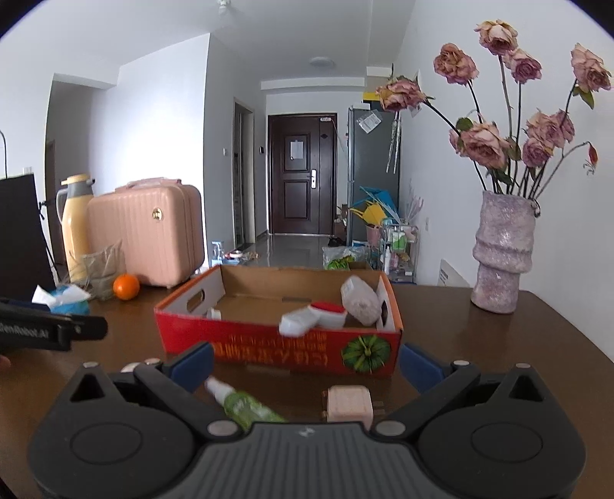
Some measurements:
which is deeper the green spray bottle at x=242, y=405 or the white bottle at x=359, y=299 The white bottle sits farther back.
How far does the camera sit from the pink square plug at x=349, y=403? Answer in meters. About 0.258 meters from the camera.
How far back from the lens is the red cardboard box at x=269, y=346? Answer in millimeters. 342 millimeters or so.
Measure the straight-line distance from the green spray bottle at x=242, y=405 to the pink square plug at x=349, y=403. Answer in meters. Straight line: 0.105 meters.
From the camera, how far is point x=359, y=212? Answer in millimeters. It's roughly 2783 millimeters from the lens.
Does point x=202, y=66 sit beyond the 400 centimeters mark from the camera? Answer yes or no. no
